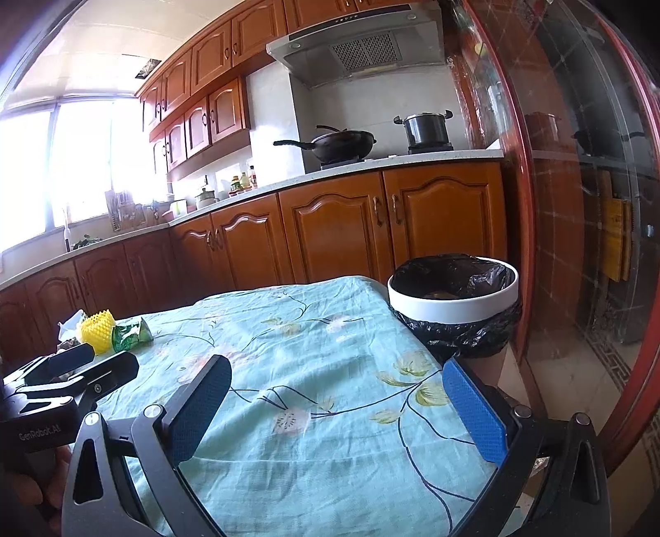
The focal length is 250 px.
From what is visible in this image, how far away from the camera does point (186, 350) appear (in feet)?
1.070

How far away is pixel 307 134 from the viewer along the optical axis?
1.282 meters

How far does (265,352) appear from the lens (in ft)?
0.957

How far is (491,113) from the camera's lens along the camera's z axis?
0.819 metres

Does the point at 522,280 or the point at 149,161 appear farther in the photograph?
the point at 149,161

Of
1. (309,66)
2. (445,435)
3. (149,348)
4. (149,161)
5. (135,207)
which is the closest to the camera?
(445,435)

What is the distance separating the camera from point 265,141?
4.210ft

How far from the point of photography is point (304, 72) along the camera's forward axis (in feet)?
3.751

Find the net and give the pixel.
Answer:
[97,331]

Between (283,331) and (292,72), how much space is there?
5.055ft

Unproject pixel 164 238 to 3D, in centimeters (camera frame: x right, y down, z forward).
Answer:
(-110.9, -29.4, 136.5)

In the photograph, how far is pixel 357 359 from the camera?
24.4 centimetres

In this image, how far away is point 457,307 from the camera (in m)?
0.263

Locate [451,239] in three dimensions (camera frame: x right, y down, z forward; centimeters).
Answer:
(42.6, -16.3, 85.8)

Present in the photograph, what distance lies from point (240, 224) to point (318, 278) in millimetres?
478

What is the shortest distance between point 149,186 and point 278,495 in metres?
2.431

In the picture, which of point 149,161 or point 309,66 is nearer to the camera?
point 309,66

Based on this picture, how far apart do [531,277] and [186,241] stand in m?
1.717
